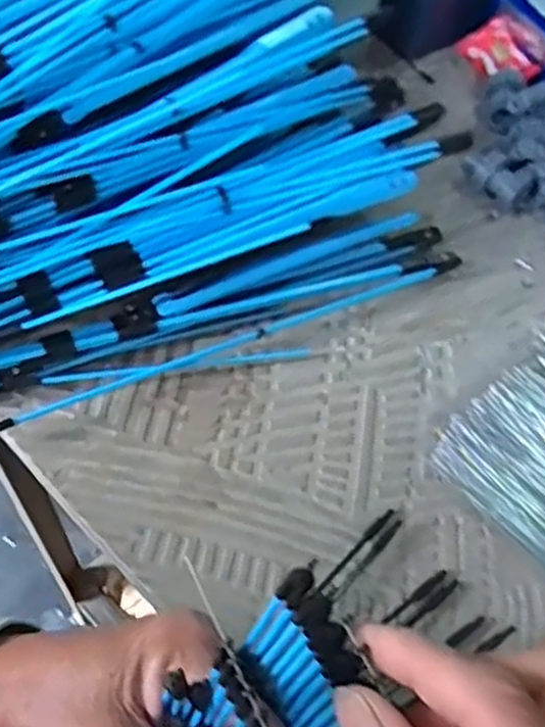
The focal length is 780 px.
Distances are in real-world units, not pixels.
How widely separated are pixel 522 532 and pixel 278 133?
0.23 metres

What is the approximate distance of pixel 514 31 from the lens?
526mm

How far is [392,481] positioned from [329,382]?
2.37 inches

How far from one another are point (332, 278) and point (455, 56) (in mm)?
200

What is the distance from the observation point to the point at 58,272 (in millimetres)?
364

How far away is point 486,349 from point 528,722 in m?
0.27

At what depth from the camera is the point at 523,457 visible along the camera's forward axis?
388 millimetres

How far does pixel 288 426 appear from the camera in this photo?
385mm

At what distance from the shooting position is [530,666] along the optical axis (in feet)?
0.66

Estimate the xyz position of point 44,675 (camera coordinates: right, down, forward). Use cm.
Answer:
(-7.6, 10.4, 24.2)

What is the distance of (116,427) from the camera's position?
0.37 metres

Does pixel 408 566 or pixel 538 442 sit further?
pixel 538 442

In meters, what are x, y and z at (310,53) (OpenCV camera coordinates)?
(0.016, -0.145, 0.399)

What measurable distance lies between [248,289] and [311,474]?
102 millimetres

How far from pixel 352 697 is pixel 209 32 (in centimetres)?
31.7

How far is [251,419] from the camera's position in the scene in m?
0.39

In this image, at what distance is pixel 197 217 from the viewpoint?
380mm

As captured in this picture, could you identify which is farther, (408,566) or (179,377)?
(179,377)

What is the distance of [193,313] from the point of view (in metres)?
0.40

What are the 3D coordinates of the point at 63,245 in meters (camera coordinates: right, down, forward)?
(-0.097, -0.052, 0.360)
